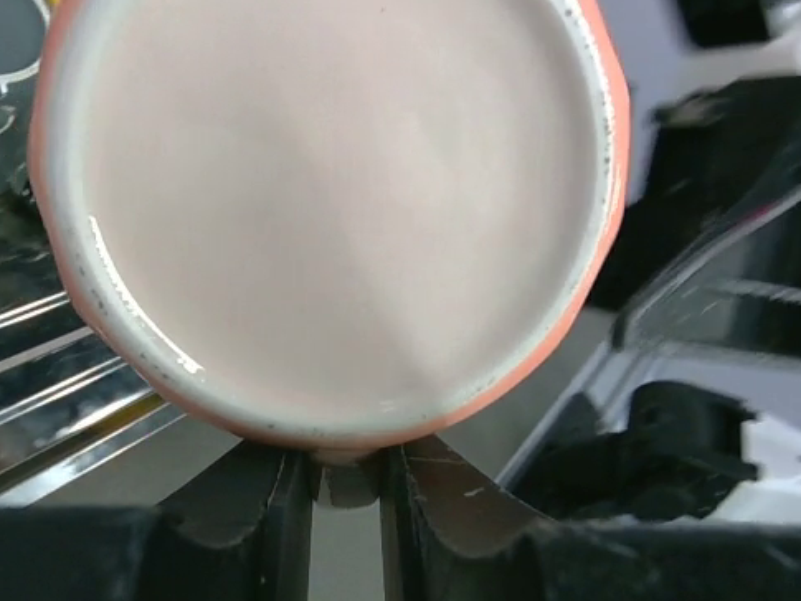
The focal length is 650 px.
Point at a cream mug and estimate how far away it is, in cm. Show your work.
Location: (327, 141)
Opposite edges: (35, 187), (625, 187)
Size in the image = 625 - 35 = 590 px
True size ≈ 7.4 cm
Depth = focal length · true size / size in the image = 650 · 7.4 / 590 = 8.2 cm
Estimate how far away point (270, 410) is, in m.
0.089
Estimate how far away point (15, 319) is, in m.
0.329
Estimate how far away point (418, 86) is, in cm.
7.5
